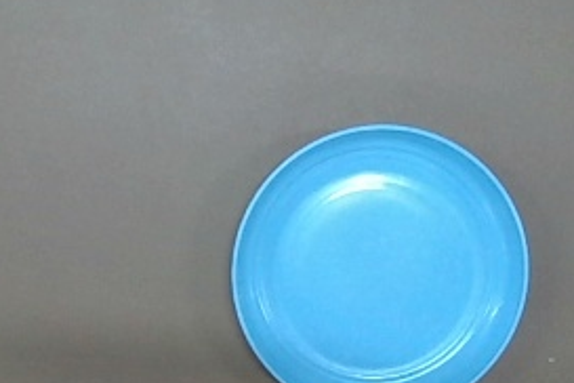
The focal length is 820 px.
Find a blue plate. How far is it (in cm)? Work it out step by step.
Pixel: (379, 253)
Opposite edges: (234, 272), (528, 272)
Size in the image = 528 - 234 = 294 px
Real size ~ 19.6 cm
Depth = focal length * real size / size in the image = 820 * 19.6 / 294 = 54.7 cm
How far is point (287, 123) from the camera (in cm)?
55.8
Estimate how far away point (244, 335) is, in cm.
57.3
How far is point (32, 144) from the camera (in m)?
0.562
